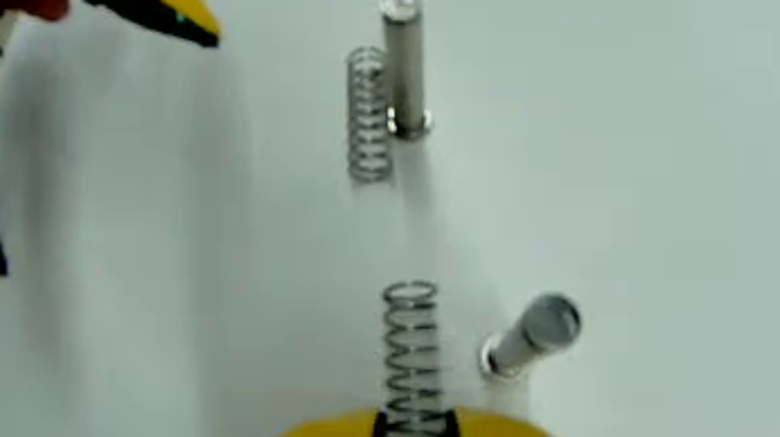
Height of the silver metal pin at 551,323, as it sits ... 2in.
